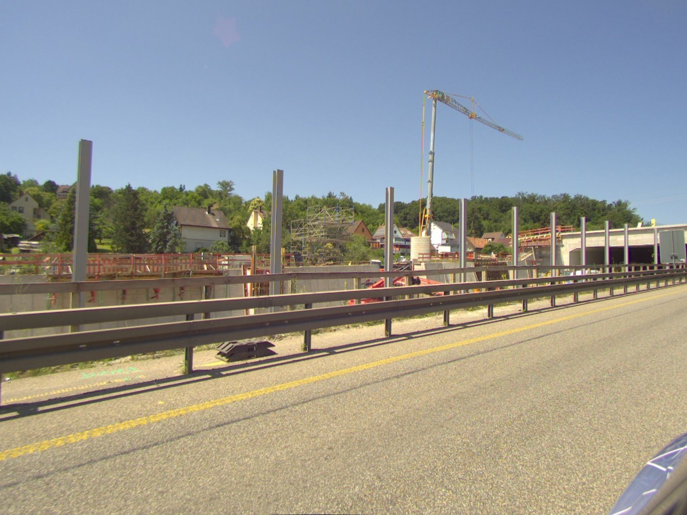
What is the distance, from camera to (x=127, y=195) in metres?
52.9

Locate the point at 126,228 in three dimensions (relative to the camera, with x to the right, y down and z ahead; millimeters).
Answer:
(-27593, -3575, 52722)

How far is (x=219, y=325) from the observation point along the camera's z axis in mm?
32398

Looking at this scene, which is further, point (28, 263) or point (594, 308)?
point (28, 263)

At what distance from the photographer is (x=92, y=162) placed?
878cm

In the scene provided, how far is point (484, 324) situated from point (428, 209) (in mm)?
63575

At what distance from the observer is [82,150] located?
28.3ft

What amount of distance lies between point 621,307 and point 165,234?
56923 millimetres

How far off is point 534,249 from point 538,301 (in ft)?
222

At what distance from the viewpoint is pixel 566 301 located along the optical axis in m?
14.8

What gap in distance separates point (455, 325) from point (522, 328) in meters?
1.32

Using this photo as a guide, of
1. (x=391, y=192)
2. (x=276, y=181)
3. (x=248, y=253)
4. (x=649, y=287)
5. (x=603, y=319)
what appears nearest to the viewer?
(x=603, y=319)

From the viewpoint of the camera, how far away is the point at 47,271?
25290 mm

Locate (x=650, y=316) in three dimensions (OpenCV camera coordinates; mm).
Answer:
(7637, 1399, 11132)

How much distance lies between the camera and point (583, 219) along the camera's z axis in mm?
29425

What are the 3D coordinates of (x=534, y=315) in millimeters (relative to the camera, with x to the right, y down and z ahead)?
(4865, 1421, 11230)

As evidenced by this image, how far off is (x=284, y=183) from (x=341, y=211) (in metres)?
44.2

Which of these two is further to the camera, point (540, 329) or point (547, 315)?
point (547, 315)

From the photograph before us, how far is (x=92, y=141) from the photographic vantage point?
8768 mm

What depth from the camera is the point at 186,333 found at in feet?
100

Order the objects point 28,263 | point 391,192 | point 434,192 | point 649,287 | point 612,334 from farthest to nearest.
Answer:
point 434,192, point 28,263, point 649,287, point 391,192, point 612,334

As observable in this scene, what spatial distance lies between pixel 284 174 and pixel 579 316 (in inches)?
339

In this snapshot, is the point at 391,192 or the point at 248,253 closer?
the point at 391,192
